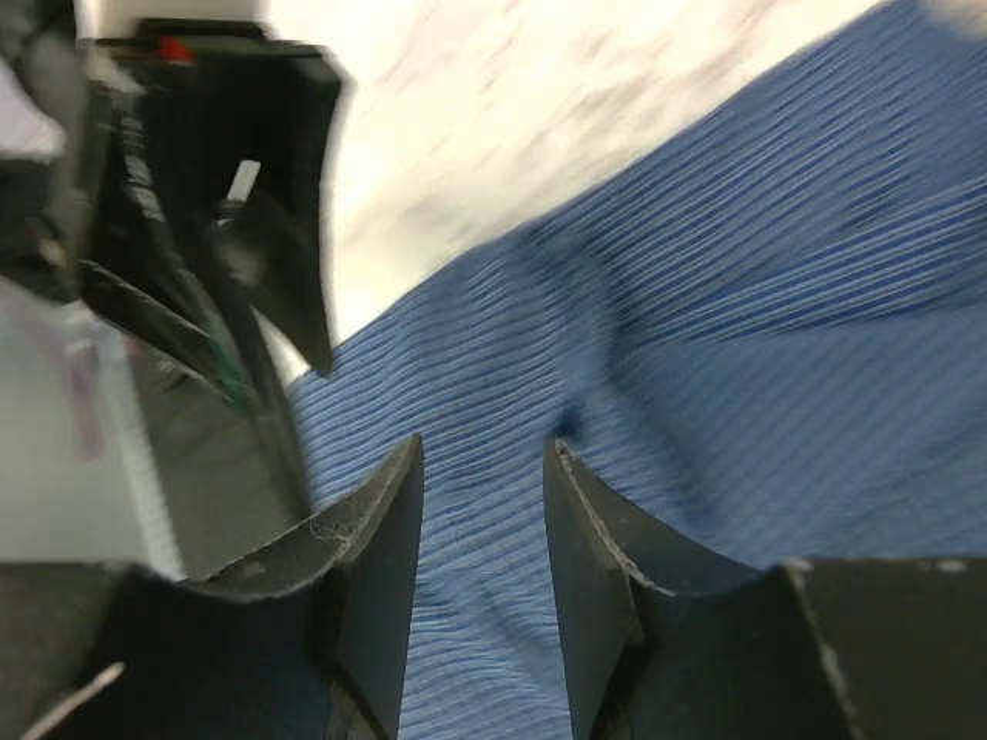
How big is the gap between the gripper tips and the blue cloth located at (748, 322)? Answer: about 0.184 m
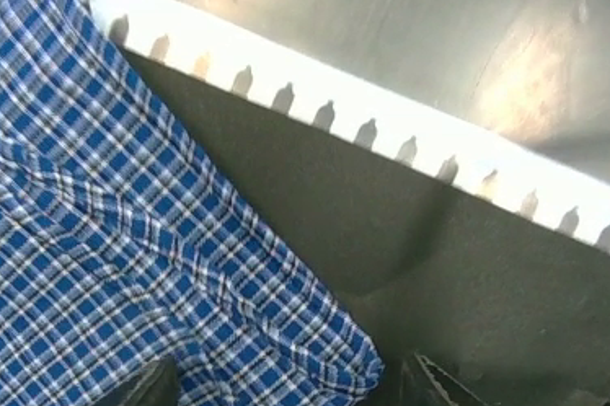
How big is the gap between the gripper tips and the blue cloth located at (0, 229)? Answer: about 0.079 m
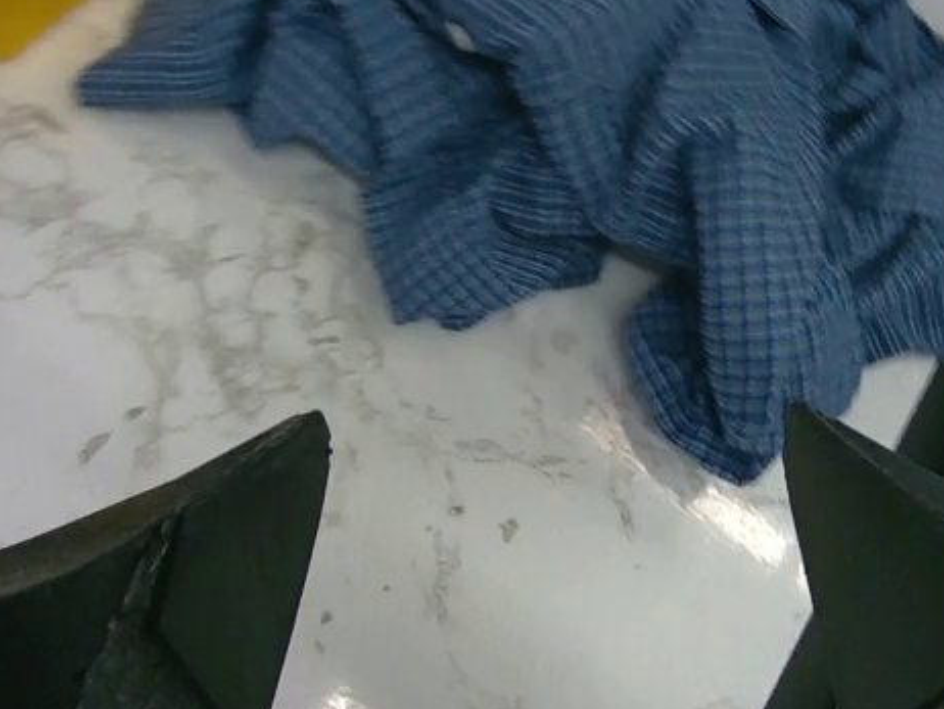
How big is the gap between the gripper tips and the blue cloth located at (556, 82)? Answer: about 0.204 m
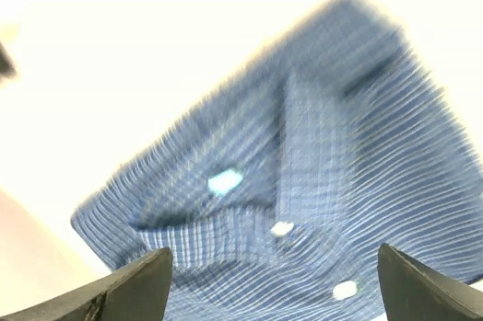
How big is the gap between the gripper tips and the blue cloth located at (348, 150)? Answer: about 0.169 m
